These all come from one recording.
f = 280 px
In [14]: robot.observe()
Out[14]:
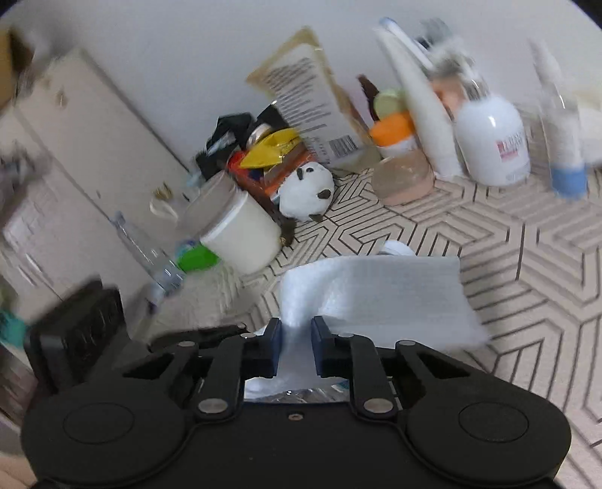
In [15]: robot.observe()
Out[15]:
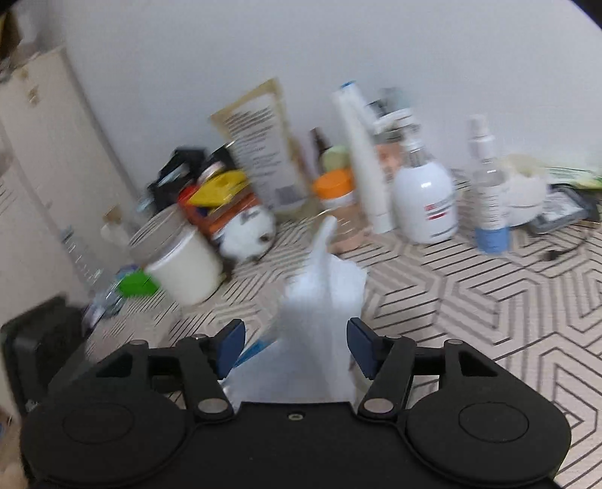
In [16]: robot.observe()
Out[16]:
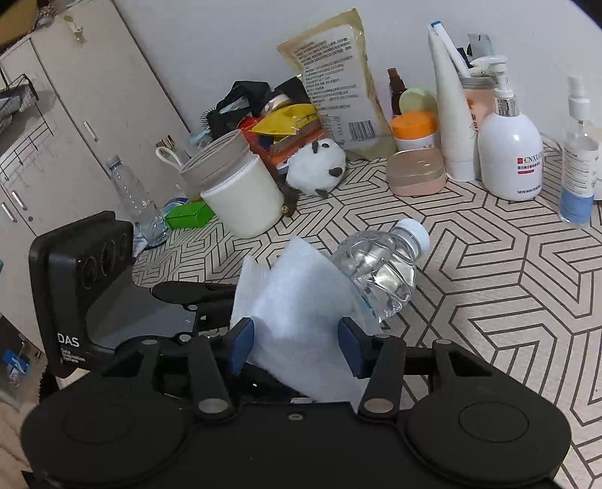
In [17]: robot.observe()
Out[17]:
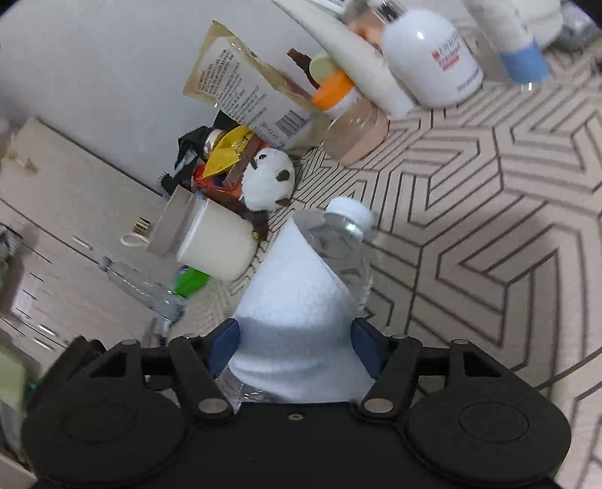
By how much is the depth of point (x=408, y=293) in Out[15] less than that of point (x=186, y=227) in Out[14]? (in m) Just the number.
0.080

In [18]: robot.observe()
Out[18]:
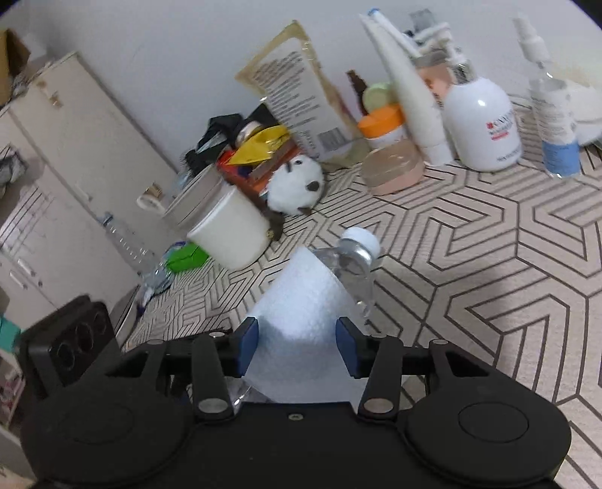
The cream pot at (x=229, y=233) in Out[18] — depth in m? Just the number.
0.347

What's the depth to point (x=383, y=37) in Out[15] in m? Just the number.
0.293

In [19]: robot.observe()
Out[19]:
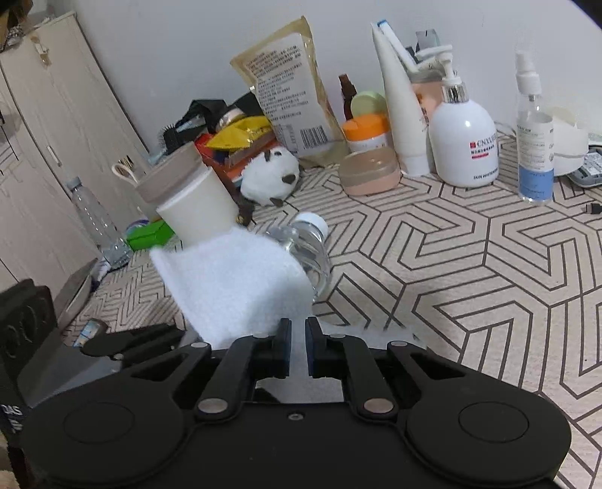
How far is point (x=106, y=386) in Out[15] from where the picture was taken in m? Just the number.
0.053

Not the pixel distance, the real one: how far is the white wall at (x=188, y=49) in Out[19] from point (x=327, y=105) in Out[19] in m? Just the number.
0.512

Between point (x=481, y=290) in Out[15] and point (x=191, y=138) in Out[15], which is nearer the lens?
point (x=481, y=290) in Out[15]

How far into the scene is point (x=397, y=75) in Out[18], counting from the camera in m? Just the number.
0.207

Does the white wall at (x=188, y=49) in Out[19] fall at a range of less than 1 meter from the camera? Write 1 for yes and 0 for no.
1

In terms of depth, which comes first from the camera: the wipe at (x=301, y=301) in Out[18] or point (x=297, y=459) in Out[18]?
point (x=297, y=459) in Out[18]

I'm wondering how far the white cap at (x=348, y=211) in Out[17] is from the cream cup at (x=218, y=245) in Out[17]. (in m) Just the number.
0.205

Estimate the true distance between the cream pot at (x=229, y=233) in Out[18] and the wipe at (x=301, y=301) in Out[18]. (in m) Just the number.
0.228

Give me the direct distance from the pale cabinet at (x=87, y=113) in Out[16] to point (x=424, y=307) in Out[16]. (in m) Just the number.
1.132

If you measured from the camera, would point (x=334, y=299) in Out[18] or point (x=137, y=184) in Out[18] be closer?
point (x=334, y=299) in Out[18]

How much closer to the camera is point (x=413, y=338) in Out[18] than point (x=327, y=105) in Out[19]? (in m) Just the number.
0.176

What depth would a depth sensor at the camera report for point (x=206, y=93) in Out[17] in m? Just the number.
0.378

